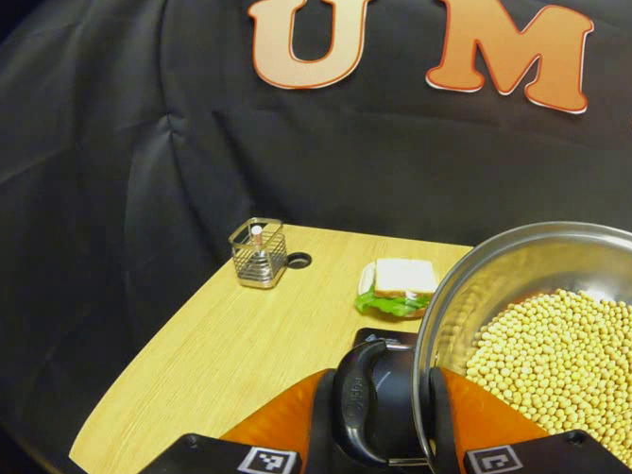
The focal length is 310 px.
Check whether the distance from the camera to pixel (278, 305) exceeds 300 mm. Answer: Yes.
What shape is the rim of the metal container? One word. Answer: Round
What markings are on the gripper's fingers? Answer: They have black and white square markers on them.
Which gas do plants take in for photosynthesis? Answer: Carbon dioxide
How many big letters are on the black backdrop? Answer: Two letters
